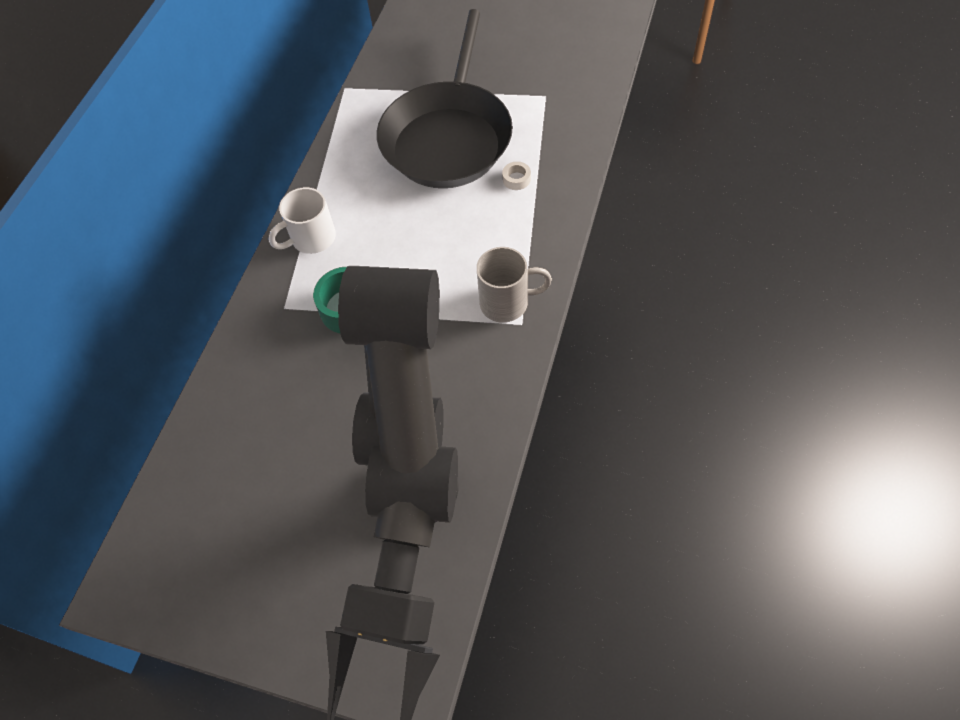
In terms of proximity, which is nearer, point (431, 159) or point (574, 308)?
point (431, 159)

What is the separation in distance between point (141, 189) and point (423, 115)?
0.544 metres

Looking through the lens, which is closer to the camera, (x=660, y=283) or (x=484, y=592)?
(x=484, y=592)

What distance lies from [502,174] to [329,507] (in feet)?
2.109

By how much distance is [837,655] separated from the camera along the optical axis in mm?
1817

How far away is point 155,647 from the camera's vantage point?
3.483 ft

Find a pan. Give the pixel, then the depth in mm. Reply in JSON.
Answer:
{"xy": [446, 127], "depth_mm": 1491}

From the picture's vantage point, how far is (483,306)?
1269 millimetres

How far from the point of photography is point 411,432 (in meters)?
0.903

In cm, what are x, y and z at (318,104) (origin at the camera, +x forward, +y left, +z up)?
(216.1, 42.7, 67.5)

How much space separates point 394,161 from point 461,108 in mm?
178

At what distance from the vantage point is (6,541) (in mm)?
1383

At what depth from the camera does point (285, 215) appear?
4.401 ft

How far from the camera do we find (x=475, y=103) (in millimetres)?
1495

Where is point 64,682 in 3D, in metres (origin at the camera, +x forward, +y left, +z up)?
(1.875, 0.953, -0.740)

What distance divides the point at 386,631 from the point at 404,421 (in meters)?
0.227

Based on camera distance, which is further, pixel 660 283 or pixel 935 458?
pixel 660 283

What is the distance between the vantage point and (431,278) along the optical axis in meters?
0.859
